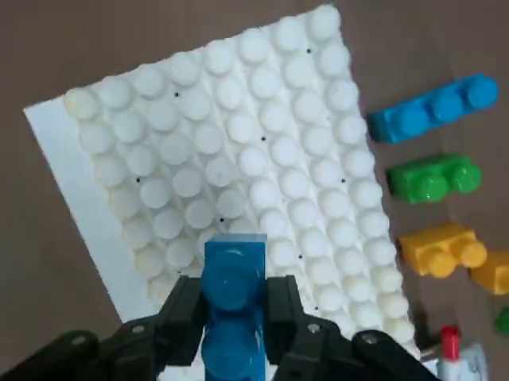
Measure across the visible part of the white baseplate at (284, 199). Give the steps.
Physical size ≈ 24.8 cm
Edges: (122, 237), (374, 178)
Size in the image = √((374 - 122)² + (237 - 178)²) = 259 px
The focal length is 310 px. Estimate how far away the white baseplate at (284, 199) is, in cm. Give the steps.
Distance = focal length × physical size / size in the image = 310 × 24.8 / 259 = 29.7 cm
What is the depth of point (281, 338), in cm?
10.9
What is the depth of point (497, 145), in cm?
32.6
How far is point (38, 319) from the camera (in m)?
0.329
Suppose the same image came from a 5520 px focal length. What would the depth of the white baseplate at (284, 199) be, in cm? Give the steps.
Distance = focal length × physical size / size in the image = 5520 × 24.8 / 259 = 528.6 cm
